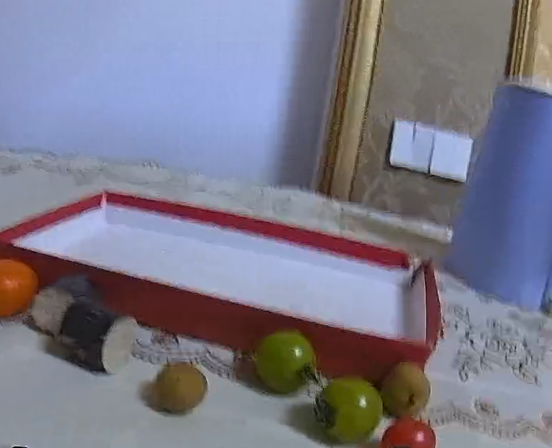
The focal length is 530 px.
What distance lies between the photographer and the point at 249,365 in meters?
0.309

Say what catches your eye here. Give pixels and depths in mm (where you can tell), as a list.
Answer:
- red tray [217, 312]: 315 mm
- small red tomato [408, 439]
- blue kettle [538, 198]: 503 mm

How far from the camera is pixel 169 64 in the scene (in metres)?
1.085

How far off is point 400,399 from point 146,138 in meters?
0.949

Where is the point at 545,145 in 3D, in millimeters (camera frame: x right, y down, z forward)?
(273, -90, 495)

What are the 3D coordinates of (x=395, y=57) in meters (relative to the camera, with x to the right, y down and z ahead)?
(0.237, -0.333, 1.013)

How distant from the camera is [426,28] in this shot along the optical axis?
1.001 m

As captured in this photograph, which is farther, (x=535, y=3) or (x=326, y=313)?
(x=535, y=3)

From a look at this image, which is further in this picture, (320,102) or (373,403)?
(320,102)

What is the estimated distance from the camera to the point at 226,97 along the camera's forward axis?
110.6 centimetres

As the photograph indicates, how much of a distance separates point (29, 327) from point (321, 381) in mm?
181

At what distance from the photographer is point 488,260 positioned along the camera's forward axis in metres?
0.533

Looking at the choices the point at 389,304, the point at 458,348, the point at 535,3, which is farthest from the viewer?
the point at 535,3

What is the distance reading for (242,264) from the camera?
46.3 centimetres

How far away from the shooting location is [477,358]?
1.227 ft

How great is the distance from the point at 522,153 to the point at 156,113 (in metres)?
0.794

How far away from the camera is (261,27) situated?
1.075 m

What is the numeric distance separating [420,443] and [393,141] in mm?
867
